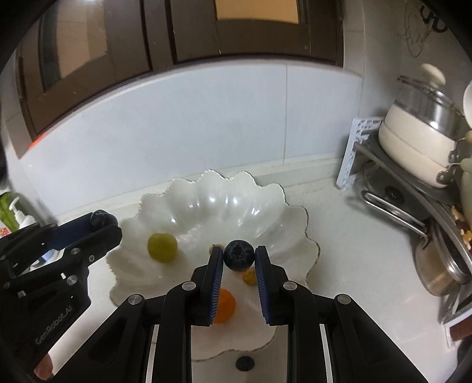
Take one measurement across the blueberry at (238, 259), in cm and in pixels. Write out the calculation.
True size ≈ 2.2 cm
Edges: (238, 239), (238, 271)
Size in pixels = 271 - 239 = 32 px
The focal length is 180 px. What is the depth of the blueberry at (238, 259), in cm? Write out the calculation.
Depth = focal length · true size / size in pixels = 180 · 2.2 / 32 = 12.4 cm
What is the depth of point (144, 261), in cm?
24.9
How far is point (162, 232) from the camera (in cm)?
29.3
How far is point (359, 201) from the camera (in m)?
0.338
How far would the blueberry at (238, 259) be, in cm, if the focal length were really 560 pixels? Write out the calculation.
Depth = focal length · true size / size in pixels = 560 · 2.2 / 32 = 38.5 cm
